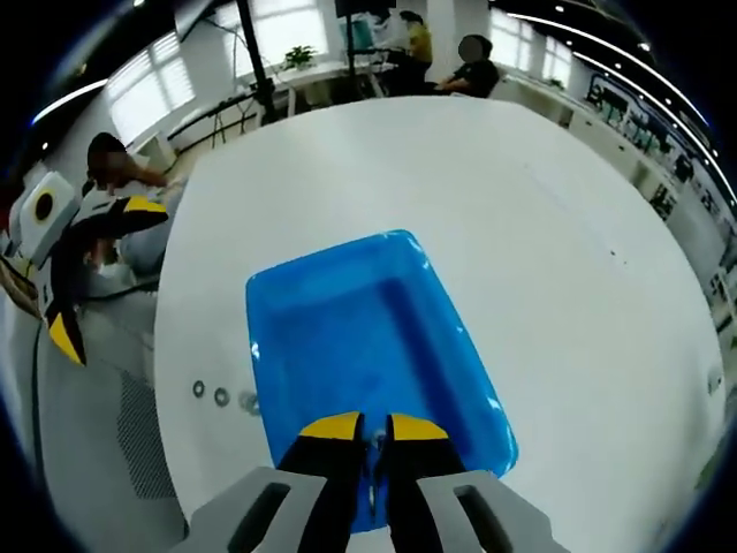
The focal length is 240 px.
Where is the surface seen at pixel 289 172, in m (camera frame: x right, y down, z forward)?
(-0.126, -0.189, 0.321)

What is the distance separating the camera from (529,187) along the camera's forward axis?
28.6cm

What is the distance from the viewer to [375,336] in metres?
0.182

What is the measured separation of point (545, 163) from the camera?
33.7 cm

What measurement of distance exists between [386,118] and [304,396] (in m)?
0.542

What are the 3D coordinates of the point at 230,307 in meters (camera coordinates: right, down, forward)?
(-0.136, 0.011, 0.206)

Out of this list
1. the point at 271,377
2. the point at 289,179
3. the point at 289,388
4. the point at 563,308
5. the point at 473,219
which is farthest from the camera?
the point at 289,179

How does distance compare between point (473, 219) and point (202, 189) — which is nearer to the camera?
point (473, 219)

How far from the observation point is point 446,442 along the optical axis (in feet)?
0.236

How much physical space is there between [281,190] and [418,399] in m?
0.302

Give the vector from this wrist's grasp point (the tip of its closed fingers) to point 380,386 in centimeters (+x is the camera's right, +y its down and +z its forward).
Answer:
(0.2, 0.2, 3.8)

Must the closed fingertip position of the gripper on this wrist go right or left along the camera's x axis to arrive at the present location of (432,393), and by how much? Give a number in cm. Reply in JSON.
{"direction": "right", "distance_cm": 3.8}

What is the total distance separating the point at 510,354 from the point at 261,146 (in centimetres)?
54.5

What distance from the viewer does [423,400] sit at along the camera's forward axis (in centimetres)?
15.7

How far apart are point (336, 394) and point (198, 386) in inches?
5.18

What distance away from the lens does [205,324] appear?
0.197 metres

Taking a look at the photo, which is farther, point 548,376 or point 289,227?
point 289,227

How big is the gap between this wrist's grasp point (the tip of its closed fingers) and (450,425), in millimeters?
60

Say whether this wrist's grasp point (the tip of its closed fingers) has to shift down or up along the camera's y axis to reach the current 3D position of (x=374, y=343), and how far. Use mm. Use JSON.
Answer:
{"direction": "up", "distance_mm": 26}

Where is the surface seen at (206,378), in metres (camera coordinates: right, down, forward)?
(-0.147, 0.073, 0.170)

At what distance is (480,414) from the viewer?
11.5 cm

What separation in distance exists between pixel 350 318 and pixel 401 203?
15.3 centimetres

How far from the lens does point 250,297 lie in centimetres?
14.6

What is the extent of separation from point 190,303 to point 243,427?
5.85 inches

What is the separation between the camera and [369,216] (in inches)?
10.06

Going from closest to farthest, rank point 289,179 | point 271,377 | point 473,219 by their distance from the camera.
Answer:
point 271,377
point 473,219
point 289,179

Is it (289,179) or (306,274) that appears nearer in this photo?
(306,274)
